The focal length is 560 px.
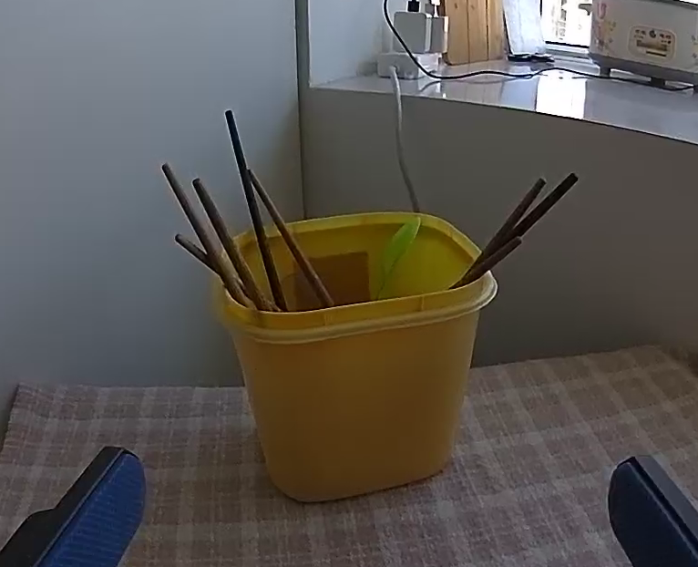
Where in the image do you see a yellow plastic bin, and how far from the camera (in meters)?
[359,378], 0.276 meters

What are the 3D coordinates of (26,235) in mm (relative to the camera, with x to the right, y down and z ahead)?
(-239, -37, 368)

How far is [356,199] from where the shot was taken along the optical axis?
611mm

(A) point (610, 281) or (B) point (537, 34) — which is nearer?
(A) point (610, 281)

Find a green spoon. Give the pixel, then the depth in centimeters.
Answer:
[405, 241], 35.0 centimeters

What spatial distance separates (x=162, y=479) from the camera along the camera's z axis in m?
0.338

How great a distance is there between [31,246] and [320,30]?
38.2 centimetres

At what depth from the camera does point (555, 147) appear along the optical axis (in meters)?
0.471

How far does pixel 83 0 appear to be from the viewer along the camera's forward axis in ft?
1.143

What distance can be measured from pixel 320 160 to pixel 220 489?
0.394m

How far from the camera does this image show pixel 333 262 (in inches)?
14.22

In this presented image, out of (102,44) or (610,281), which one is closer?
(102,44)

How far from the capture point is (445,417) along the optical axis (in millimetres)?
317

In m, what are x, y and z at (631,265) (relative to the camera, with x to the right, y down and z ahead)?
(0.259, -0.018, 0.471)

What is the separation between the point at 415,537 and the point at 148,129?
373 millimetres

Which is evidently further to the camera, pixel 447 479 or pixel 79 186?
pixel 79 186

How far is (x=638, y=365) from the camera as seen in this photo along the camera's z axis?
1.424 feet

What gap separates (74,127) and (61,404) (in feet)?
0.696

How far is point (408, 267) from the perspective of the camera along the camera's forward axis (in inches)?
14.42
